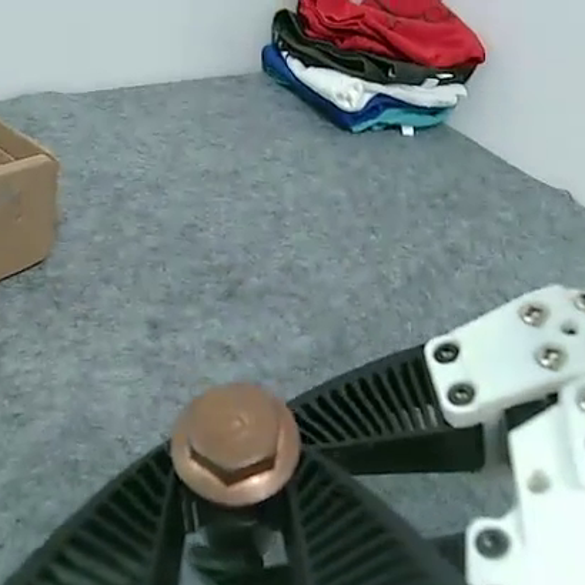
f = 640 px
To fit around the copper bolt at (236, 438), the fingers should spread 2 cm.
